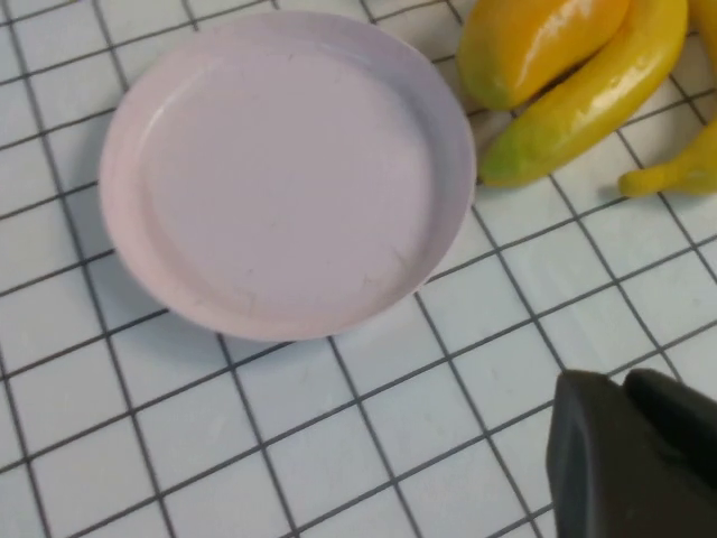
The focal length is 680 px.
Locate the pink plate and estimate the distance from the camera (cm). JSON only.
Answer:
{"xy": [280, 167], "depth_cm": 34.6}

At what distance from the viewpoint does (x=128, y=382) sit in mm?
310

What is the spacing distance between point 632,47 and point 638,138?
0.050 metres

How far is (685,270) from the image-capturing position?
0.341 meters

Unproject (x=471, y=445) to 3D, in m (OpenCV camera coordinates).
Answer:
(0.052, 0.073, 0.307)

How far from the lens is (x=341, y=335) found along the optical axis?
1.052ft

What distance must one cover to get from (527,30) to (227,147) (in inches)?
6.19

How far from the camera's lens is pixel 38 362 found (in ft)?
1.023

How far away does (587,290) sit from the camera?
33.5cm

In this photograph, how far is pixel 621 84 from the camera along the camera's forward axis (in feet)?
1.101

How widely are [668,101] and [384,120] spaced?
0.159 m

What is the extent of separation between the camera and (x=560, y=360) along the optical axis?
1.057 feet

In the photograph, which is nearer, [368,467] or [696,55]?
[368,467]

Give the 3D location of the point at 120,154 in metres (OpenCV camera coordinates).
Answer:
(-0.114, -0.064, 0.333)

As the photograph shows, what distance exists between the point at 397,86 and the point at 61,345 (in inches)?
8.35

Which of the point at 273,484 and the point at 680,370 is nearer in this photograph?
the point at 273,484

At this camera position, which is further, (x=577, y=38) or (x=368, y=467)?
(x=577, y=38)

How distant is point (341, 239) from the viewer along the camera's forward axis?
334 millimetres
